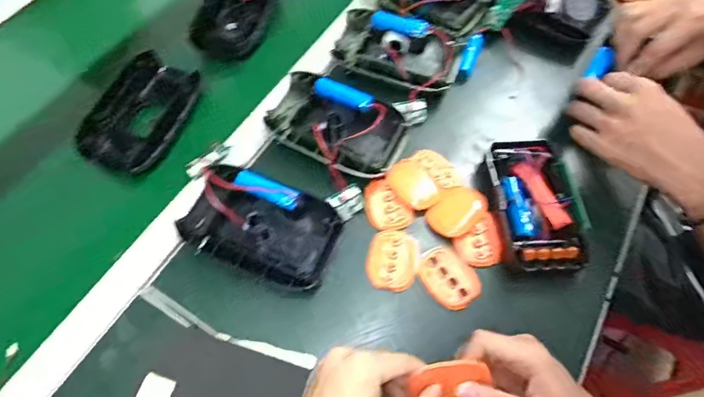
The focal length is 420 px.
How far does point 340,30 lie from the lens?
58.0 centimetres

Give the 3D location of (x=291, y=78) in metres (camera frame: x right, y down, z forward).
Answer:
(-0.074, -0.146, 0.516)

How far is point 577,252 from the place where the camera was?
1.344 feet

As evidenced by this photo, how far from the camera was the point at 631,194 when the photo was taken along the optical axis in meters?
0.48

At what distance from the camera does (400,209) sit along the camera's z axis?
45.9cm

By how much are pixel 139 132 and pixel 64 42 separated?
1.852 feet

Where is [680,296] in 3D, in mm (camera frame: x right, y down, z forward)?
(460, 137, 599)

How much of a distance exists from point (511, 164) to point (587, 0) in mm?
280

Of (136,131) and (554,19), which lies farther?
(554,19)

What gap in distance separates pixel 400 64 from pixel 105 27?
2.327 ft

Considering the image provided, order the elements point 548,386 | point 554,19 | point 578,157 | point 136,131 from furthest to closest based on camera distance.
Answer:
point 554,19 > point 578,157 > point 136,131 > point 548,386

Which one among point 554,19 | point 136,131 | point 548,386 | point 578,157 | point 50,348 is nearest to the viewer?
point 548,386

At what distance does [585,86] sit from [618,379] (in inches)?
21.22

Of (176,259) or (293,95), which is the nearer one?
(176,259)

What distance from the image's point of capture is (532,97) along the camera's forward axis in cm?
53.7

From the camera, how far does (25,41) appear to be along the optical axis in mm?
817

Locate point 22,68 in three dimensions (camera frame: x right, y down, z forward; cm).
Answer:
(-66.2, -26.0, 84.5)

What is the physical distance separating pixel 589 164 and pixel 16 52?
3.353 ft

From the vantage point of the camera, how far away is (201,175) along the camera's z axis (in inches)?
18.46

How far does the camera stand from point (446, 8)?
600mm

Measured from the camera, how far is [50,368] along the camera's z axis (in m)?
0.38

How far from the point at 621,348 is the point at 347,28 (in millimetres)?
665

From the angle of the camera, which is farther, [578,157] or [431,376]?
[578,157]
